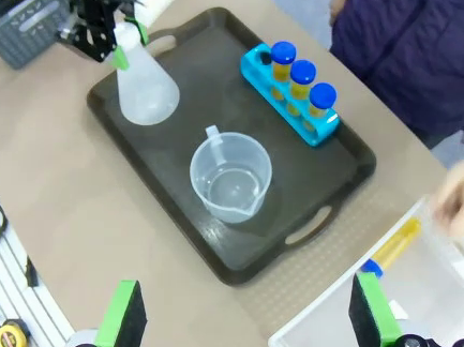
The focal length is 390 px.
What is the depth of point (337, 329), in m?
0.505
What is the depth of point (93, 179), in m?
0.572
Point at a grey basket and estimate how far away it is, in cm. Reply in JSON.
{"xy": [20, 34], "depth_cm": 57.4}
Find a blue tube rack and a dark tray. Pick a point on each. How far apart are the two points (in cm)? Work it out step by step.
Blue tube rack: pixel (256, 72), depth ≈ 56.6 cm
Dark tray: pixel (313, 179), depth ≈ 56.4 cm
Difference in the image plane ≈ 18.0 cm
Depth difference = 56.6 − 56.4 = 0.2 cm
Total distance = √(difference in the image plane² + depth difference²) = √(18.0² + 0.2²) = 18.0 cm
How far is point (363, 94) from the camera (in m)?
0.610
